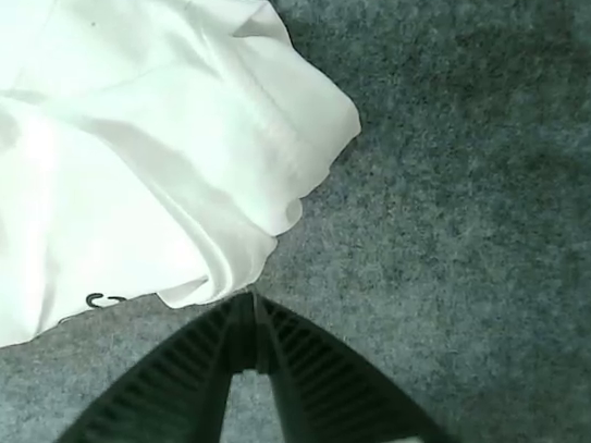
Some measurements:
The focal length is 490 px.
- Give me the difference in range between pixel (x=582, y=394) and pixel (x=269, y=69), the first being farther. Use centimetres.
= 6.6
